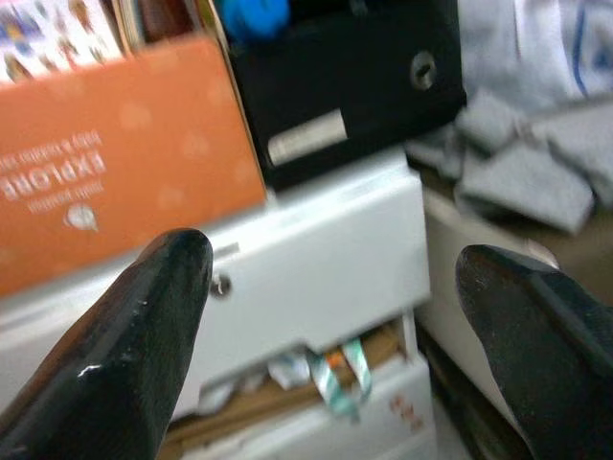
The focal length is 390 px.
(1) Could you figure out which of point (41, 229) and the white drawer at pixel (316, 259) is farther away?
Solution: the white drawer at pixel (316, 259)
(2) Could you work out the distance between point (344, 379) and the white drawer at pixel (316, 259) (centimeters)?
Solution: 20.3 centimeters
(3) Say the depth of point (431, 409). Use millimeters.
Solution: 535 millimeters
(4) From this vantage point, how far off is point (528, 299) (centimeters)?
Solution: 7.1 centimeters
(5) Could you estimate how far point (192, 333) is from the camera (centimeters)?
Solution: 8.8 centimeters
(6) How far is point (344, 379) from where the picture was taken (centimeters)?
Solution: 47.0 centimeters
